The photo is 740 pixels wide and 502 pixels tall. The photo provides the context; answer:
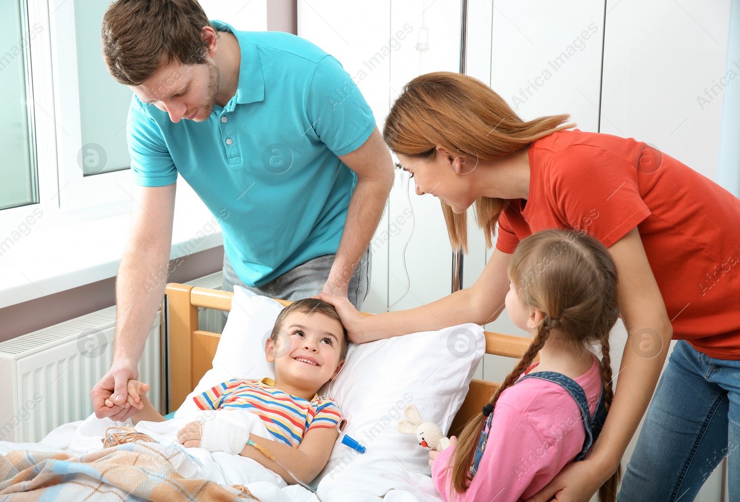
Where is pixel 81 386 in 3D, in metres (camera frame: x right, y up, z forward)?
(-0.77, -0.36, 1.69)

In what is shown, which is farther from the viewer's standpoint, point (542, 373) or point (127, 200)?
point (127, 200)

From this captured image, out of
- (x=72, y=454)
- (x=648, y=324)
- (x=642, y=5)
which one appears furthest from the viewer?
(x=642, y=5)

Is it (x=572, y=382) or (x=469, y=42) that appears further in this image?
(x=469, y=42)

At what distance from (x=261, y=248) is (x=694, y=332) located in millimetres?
1003

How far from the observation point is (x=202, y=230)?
2240mm

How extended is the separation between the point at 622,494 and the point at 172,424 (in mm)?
932

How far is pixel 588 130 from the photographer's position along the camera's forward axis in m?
2.03

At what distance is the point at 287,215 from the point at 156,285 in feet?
1.17

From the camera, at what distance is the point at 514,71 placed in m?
2.07

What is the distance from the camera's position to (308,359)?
142 centimetres

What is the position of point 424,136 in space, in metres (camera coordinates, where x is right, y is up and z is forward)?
(0.09, 0.19, 1.07)

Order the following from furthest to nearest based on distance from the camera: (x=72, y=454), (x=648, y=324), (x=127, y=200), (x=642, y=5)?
1. (x=127, y=200)
2. (x=642, y=5)
3. (x=72, y=454)
4. (x=648, y=324)

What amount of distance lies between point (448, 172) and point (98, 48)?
1.52 metres

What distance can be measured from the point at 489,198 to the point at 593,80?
38.5 inches

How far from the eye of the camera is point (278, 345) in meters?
1.48

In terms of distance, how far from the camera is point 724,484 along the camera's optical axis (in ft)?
6.17

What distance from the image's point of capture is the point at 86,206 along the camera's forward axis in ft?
6.78

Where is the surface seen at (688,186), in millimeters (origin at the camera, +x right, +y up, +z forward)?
(501, 101, 989)

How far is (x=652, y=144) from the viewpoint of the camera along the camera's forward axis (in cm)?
192

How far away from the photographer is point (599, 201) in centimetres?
92

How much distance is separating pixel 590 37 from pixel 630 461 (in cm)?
130

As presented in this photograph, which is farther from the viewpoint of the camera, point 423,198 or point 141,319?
point 423,198
